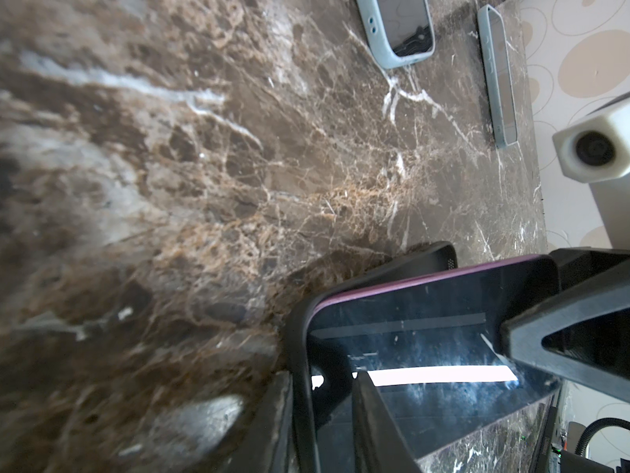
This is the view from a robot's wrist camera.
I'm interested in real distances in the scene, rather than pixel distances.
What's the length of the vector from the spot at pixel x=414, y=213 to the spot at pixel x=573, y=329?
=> 9.8 centimetres
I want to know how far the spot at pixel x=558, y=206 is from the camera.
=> 54.9 centimetres
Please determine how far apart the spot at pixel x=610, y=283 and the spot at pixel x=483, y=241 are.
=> 15.1 centimetres
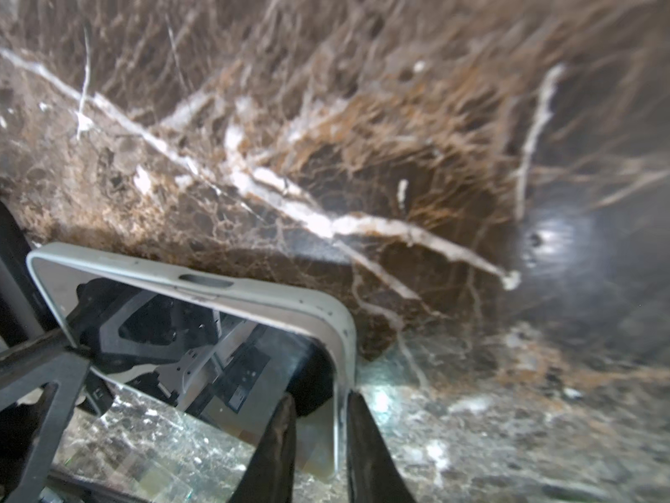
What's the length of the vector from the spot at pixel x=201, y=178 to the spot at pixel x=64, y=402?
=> 14.0 centimetres
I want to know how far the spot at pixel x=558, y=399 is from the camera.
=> 8.2 centimetres
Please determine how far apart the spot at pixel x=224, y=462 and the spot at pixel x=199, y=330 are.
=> 11.7 centimetres
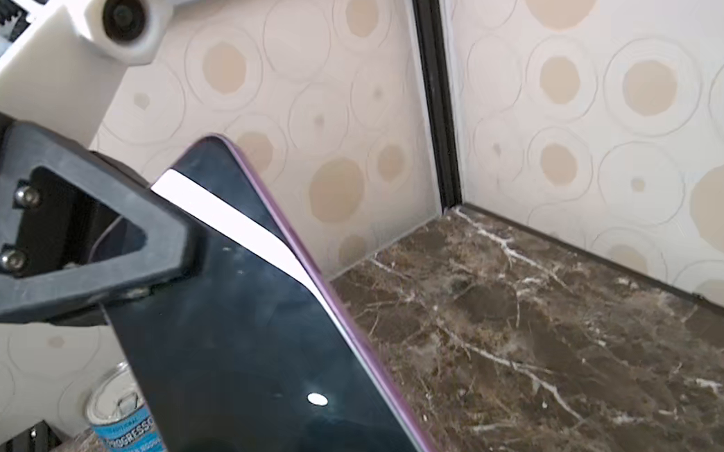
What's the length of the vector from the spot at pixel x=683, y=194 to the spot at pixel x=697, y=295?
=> 12.2 centimetres
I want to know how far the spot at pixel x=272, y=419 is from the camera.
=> 13.0 centimetres
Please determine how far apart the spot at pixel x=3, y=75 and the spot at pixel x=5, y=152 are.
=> 3.6 centimetres
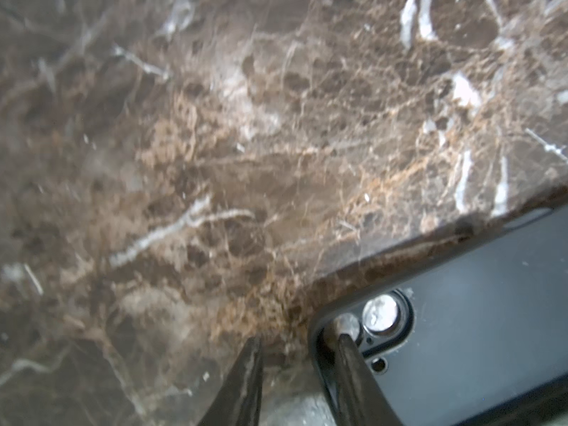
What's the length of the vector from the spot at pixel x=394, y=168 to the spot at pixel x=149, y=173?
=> 10.1 centimetres
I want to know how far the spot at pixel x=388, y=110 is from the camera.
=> 9.6 centimetres
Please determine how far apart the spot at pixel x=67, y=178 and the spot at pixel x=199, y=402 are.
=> 10.2 centimetres
